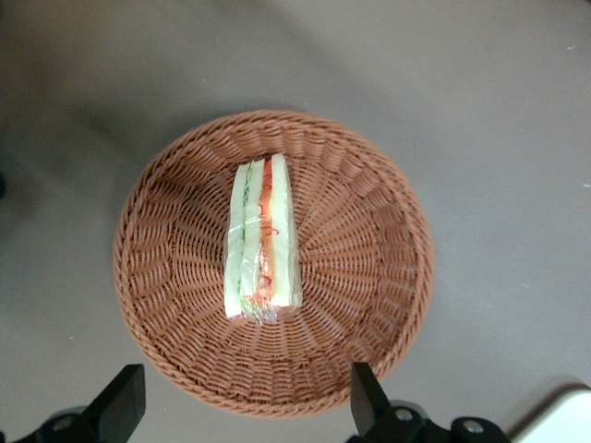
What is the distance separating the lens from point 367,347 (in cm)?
36.5

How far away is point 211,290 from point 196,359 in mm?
72

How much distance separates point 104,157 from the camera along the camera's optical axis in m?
0.37

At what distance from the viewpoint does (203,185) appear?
0.36 metres

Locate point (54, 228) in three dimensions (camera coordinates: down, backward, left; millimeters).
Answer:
(2, -380, 259)

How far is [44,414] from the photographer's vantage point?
1.366 feet

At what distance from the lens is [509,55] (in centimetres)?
35.1

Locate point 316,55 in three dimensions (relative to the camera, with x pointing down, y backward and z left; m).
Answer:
(-0.168, -0.351, -0.018)

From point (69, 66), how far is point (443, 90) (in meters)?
0.37

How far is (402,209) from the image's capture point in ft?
1.04

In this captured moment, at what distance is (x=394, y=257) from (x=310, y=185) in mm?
109

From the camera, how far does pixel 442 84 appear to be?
0.36 meters

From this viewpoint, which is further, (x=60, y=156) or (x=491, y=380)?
(x=491, y=380)

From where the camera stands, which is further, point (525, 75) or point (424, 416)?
point (525, 75)

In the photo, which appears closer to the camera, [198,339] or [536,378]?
[198,339]

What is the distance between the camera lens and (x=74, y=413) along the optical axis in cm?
10.4

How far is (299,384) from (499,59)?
0.38 metres

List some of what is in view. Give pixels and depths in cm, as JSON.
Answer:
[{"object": "sandwich", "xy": [263, 242], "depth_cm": 27.5}, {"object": "basket", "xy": [369, 259], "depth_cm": 37.0}]
